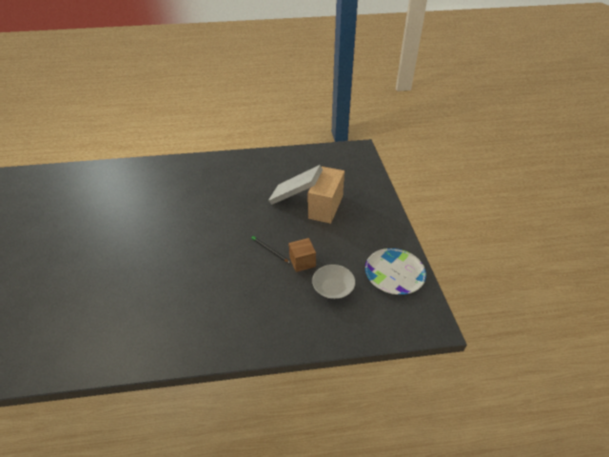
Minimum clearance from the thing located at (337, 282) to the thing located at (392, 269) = 0.04 meters
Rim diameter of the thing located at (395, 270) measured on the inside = 0.13 meters
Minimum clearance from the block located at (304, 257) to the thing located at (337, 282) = 0.03 meters
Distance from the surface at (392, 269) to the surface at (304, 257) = 0.21 meters
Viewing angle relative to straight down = 46 degrees
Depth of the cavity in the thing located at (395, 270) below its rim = 0.01 meters
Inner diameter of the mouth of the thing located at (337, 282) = 0.09 meters
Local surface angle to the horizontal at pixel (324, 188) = 0 degrees
